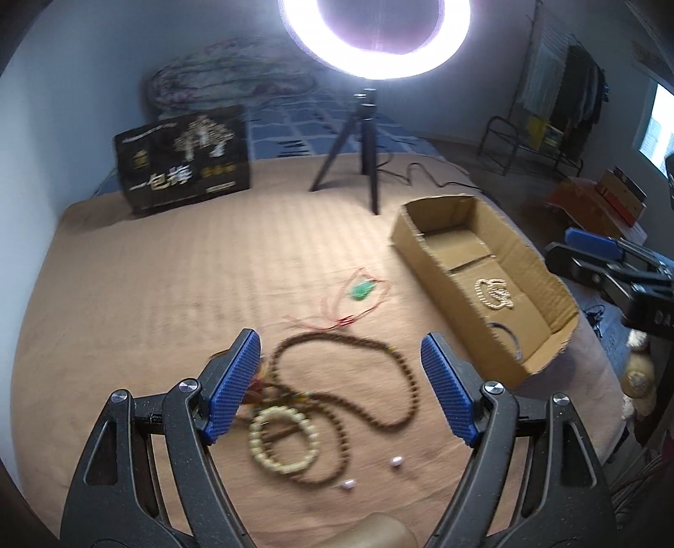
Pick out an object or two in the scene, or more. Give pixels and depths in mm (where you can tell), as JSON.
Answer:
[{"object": "cream bead string", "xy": [495, 292]}, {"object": "cream bead bracelet", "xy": [257, 442]}, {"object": "black tripod", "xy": [366, 147], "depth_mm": 378}, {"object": "red cord", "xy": [345, 321]}, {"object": "cardboard box", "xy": [446, 274], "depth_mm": 251}, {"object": "black printed bag", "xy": [185, 168], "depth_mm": 349}]

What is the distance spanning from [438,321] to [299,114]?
2.857 ft

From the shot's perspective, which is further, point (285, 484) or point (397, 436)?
point (397, 436)

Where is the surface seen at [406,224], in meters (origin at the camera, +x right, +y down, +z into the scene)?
(0.083, -0.050, 0.304)

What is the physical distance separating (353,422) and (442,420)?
0.287 feet

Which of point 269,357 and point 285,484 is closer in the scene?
point 285,484

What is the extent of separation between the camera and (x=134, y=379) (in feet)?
0.621

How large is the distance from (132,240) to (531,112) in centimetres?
235.2

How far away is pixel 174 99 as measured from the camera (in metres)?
0.710

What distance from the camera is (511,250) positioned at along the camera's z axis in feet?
1.087

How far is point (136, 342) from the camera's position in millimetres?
217

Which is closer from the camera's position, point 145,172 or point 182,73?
point 145,172

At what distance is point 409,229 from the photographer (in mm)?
299

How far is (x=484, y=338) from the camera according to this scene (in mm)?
219

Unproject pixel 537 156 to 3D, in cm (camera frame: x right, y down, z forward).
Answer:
(204.0, -111.7, 189.3)

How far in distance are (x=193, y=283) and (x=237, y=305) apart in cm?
6.9

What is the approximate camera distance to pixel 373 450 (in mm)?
183

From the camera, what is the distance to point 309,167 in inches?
19.47
